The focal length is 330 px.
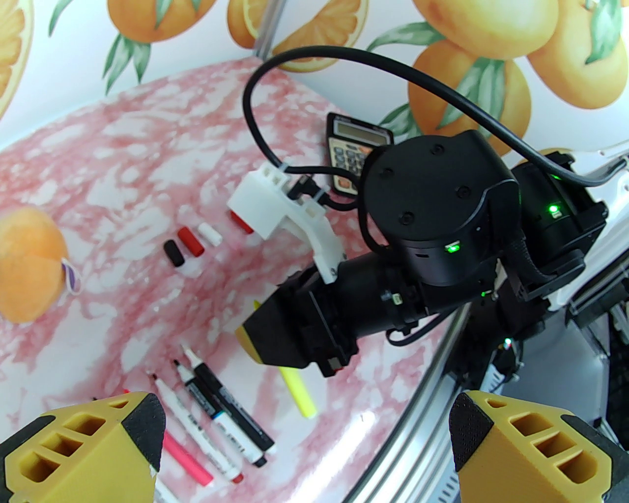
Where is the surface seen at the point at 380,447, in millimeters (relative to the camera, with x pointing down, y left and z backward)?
(216, -84, -314)

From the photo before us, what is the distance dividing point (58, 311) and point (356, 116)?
0.709 meters

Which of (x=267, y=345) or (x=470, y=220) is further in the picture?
(x=267, y=345)

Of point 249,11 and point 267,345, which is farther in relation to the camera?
point 249,11

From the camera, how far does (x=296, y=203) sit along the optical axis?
0.749 ft

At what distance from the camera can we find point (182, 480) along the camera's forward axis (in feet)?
0.767

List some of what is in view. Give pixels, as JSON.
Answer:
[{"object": "yellow pen", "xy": [298, 393]}]

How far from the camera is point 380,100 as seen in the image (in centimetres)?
67.1

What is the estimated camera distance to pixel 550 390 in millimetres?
441

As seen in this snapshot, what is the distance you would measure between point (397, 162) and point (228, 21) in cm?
70.2

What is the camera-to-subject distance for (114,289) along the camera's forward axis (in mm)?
317

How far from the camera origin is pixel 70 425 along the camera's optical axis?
0.062 meters

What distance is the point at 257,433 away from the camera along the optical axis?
0.899 feet

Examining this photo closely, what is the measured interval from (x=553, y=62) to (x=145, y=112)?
754 mm

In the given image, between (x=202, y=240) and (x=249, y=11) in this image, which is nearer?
(x=202, y=240)

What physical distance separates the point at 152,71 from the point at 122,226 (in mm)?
408

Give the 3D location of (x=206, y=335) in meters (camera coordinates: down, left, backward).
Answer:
(0.086, 0.103, -0.328)

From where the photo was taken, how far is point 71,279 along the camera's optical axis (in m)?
0.254
